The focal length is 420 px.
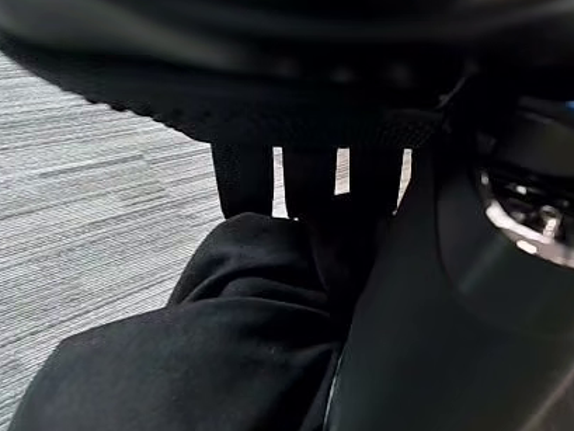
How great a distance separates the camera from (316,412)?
0.286 feet

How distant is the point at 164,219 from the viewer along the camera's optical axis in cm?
71.4

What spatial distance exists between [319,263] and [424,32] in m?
0.065

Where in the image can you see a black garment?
[163,424]

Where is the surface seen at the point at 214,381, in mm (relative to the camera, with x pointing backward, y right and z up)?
(-88, -14, -33)

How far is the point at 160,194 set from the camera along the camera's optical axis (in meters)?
0.735

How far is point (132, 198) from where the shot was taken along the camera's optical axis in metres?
0.716

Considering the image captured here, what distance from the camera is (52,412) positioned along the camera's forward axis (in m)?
0.100

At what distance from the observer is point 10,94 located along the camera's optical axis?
75.0 cm

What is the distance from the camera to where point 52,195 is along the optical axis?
68.2cm

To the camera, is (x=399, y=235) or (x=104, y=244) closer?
(x=399, y=235)

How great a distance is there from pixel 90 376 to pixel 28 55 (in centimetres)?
7.1

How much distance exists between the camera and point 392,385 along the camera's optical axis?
6.9 centimetres

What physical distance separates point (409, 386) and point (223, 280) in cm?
5.7

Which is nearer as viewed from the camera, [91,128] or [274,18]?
[274,18]

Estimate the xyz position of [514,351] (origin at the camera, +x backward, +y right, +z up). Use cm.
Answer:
(-5.6, 3.2, -1.9)

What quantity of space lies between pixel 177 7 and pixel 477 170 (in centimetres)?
4.0

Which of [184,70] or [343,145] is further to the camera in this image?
[343,145]
